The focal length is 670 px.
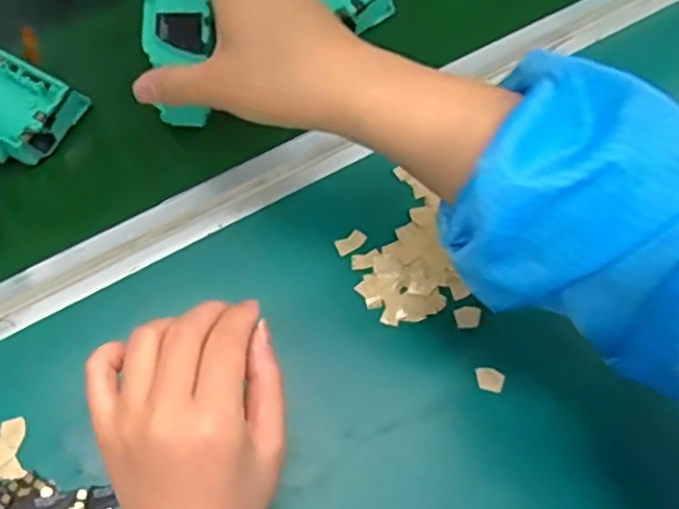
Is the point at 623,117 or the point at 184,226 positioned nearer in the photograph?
the point at 623,117

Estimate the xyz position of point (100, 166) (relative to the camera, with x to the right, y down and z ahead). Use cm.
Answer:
(-17.1, -6.2, 46.6)

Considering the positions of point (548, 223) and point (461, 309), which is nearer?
point (548, 223)

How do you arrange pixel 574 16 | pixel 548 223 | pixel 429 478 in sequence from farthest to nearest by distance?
pixel 574 16 > pixel 429 478 > pixel 548 223

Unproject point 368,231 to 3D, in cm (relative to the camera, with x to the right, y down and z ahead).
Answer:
(1.6, -1.3, 47.7)

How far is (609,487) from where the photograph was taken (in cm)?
43.5

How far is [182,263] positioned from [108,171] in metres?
0.089

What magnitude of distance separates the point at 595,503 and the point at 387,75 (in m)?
0.292

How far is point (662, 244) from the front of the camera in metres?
0.335

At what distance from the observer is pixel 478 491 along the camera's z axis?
1.447 feet

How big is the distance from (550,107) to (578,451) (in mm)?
224

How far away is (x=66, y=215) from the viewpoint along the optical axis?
1.467 feet

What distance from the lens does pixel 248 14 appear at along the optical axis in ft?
1.233

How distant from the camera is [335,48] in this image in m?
0.368

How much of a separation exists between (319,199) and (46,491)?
26.6cm

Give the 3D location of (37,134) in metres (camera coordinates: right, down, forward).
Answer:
(-0.200, -0.079, 0.428)

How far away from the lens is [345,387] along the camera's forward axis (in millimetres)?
432

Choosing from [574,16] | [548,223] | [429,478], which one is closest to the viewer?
[548,223]

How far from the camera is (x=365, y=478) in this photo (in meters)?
0.420

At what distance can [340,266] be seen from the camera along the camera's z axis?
0.464 m

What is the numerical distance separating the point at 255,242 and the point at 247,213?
0.077 ft

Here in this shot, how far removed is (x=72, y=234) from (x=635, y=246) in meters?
0.333

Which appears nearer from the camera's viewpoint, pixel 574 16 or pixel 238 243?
pixel 238 243
